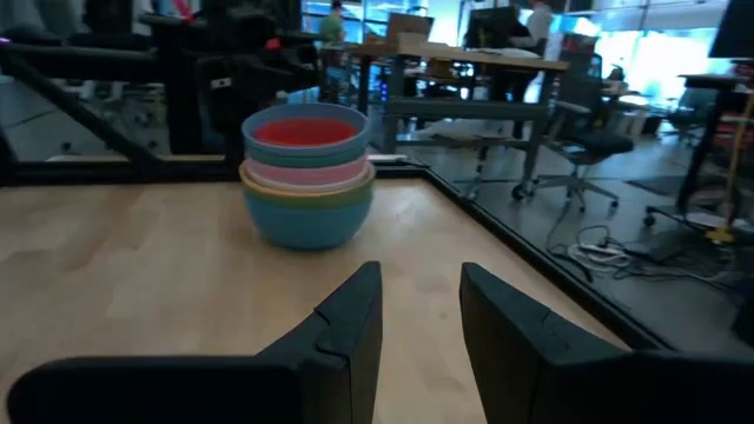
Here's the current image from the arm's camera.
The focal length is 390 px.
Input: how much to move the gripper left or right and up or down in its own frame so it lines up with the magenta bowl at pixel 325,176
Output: 7.3 centimetres to the left, 6.0 centimetres down
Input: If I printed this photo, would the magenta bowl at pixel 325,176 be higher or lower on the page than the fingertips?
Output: higher
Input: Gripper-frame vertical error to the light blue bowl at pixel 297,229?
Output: 12.4 centimetres down
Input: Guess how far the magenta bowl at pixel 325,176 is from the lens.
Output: 44.0 centimetres
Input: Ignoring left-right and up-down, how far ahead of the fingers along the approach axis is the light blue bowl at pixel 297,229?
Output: 32.9 centimetres
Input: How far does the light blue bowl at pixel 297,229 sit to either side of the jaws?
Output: 10.9 centimetres to the left
